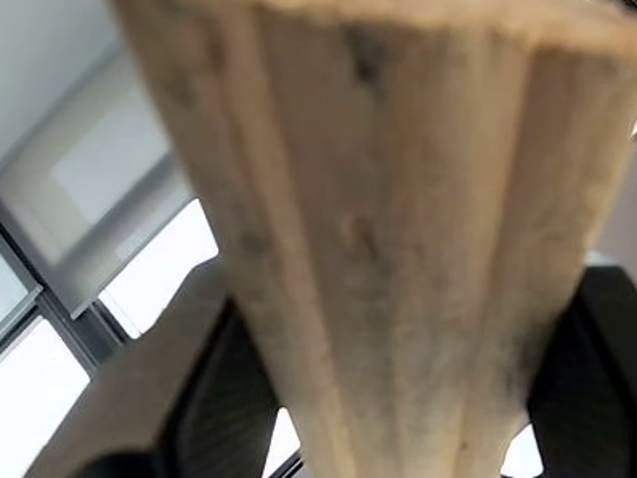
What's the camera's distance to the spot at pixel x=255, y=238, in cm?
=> 6.3 cm.
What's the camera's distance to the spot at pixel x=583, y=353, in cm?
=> 5.9 cm.
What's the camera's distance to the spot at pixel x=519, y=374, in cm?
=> 7.1 cm.
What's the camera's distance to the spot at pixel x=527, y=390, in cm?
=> 7.4 cm.
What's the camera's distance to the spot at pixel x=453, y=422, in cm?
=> 7.5 cm.
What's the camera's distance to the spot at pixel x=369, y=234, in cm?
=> 5.8 cm.
